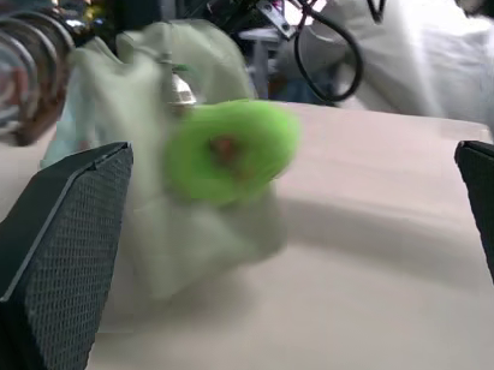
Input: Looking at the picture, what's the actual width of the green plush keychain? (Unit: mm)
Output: 76 millimetres
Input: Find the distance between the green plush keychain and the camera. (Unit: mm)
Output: 281 millimetres
